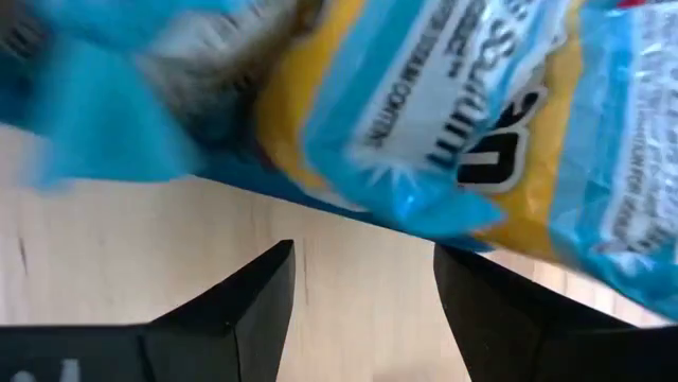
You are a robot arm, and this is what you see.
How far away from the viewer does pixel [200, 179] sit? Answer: Approx. 5.3 in.
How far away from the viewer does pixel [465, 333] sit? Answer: Approx. 3.4 in.
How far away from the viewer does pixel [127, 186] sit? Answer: Approx. 5.0 in.
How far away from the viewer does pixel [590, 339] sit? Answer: Approx. 2.0 in.
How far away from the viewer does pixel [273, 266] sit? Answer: Approx. 3.3 in.
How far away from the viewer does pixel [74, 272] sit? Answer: Approx. 4.9 in.
